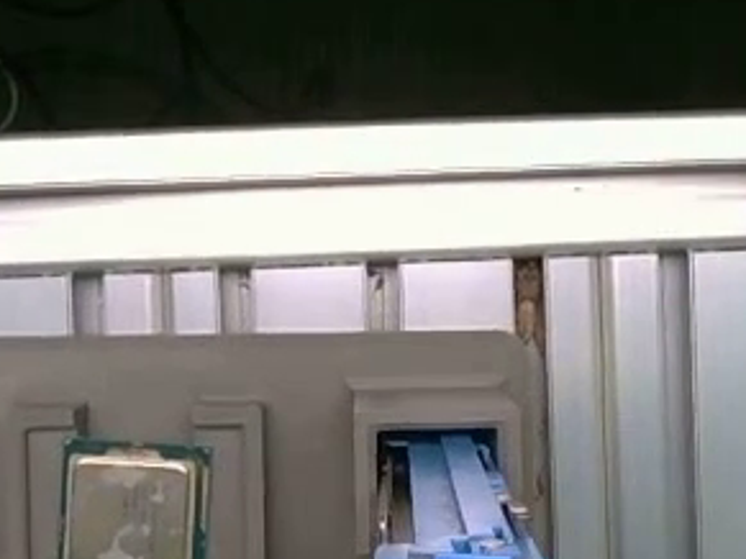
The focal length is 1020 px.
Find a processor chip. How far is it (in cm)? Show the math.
Position in the image: (134, 498)
Opposite edges: (64, 512), (202, 519)
Size in pixels = √((202 - 64)² + (519 - 512)²) = 138 px
Real size ≈ 3.5 cm
Distance = focal length · real size / size in pixels = 1020 · 3.5 / 138 = 25.9 cm
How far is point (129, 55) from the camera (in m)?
1.090
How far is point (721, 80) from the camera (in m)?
1.107
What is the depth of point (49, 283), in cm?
27.3
